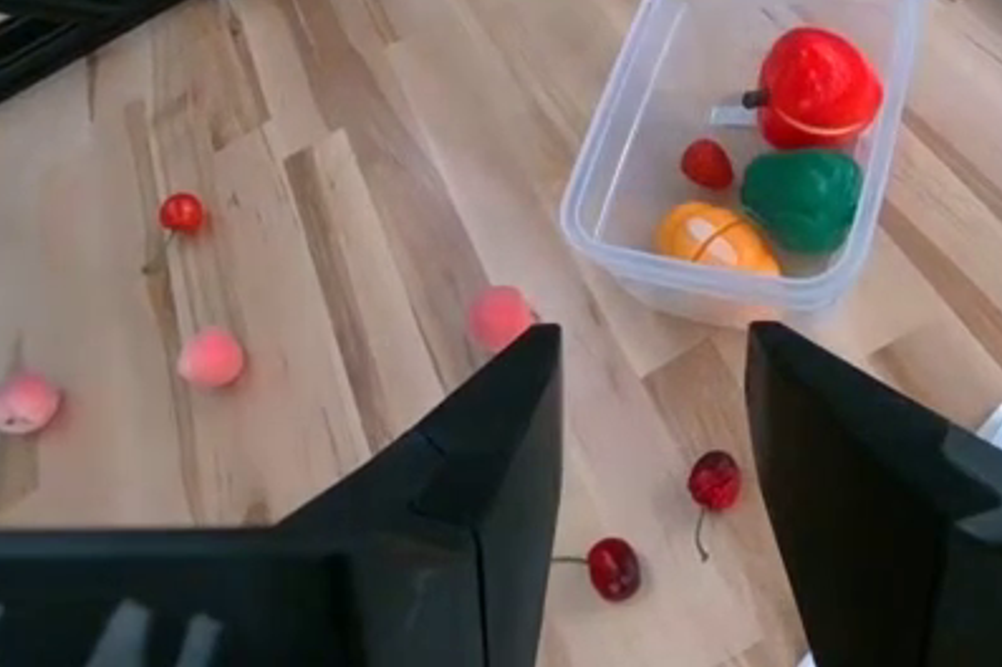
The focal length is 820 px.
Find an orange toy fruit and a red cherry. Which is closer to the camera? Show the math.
Orange toy fruit: at (702, 236), depth ≈ 36.5 cm
Red cherry: at (707, 165), depth ≈ 40.9 cm
Depths: 36.5 < 40.9
Closer: orange toy fruit
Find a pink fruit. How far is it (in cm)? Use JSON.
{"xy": [23, 402], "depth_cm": 44.2}
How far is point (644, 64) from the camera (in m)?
0.379
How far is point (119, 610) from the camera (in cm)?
3.6
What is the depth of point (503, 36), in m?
0.521
